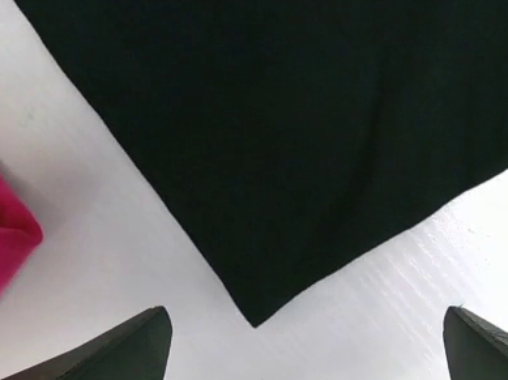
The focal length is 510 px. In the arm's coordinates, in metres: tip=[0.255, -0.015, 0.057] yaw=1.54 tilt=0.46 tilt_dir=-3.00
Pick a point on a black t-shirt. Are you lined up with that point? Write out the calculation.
Black t-shirt: pixel (304, 93)
Spot straight below the gripper: (316, 254)
Error right in the picture: about -0.004 m
Error up in the picture: about 0.058 m
Picture right, in the arm's axes = (cos(yaw), sin(yaw)) = (cos(1.54), sin(1.54)) = (0.031, 1.000)
Picture up, in the arm's axes = (-sin(yaw), cos(yaw)) = (-1.000, 0.031)
Move = error right * picture right + error up * picture up = -0.004 * (0.031, 1.000) + 0.058 * (-1.000, 0.031) = (-0.058, -0.002) m
Goal = tip + move = (0.255, -0.015) + (-0.058, -0.002) = (0.197, -0.017) m
Distance to move = sqrt((-0.058)^2 + (-0.002)^2) = 0.058 m
Lined up (within 0.02 m)? 0.058 >= 0.02, so no
